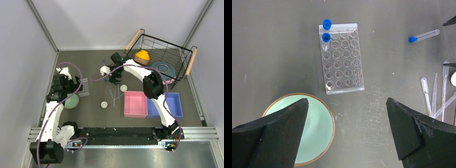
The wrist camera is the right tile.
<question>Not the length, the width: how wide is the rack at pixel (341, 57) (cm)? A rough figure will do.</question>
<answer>About 8 centimetres across.</answer>
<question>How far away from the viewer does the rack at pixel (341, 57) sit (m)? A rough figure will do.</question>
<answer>It's roughly 0.30 metres from the lens.</answer>
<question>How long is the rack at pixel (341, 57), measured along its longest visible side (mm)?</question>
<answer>About 139 millimetres.</answer>
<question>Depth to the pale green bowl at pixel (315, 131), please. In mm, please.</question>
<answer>Depth: 270 millimetres.</answer>
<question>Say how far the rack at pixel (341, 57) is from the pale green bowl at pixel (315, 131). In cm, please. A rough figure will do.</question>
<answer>About 16 centimetres, straight-line.</answer>
